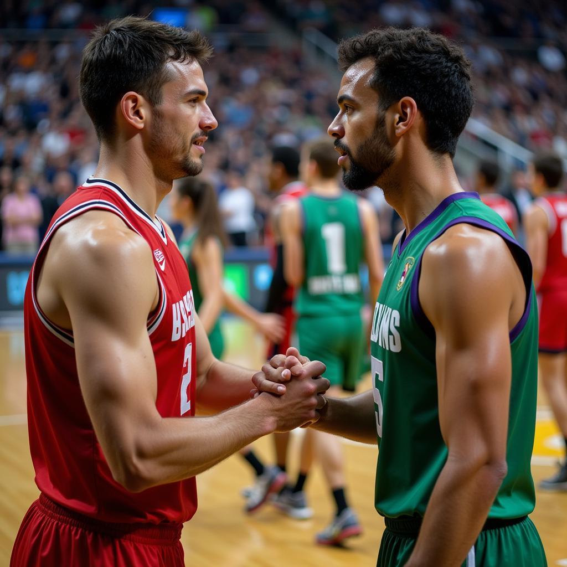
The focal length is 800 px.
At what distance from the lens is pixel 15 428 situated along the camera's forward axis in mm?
6559

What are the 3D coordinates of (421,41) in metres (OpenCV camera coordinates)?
(0.36, -0.63, 2.08)

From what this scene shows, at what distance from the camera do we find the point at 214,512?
192 inches

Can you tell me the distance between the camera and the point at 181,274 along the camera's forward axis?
2342mm

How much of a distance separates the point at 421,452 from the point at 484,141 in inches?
656

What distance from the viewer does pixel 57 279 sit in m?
1.96

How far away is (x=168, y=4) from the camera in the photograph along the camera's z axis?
63.1ft

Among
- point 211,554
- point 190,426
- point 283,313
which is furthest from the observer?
point 283,313

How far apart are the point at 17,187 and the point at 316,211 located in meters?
7.97

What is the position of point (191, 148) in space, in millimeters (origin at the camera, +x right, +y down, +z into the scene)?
(-272, -399, 2359)

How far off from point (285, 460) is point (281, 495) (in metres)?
0.22

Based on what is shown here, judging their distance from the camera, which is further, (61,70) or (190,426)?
(61,70)

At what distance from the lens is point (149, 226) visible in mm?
2246

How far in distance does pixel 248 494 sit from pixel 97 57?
340cm

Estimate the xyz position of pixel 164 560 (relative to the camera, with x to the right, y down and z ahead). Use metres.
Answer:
(-0.32, 0.75, 2.17)

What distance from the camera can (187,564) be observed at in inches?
161

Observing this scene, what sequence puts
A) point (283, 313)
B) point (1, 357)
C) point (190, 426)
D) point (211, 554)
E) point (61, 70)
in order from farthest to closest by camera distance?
point (61, 70)
point (1, 357)
point (283, 313)
point (211, 554)
point (190, 426)

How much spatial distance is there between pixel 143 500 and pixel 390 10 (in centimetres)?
2101

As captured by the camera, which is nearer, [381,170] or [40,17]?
[381,170]

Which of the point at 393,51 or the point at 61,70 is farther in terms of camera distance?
the point at 61,70

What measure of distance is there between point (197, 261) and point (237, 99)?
12841 millimetres

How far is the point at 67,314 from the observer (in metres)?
1.99

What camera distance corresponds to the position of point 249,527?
464 centimetres
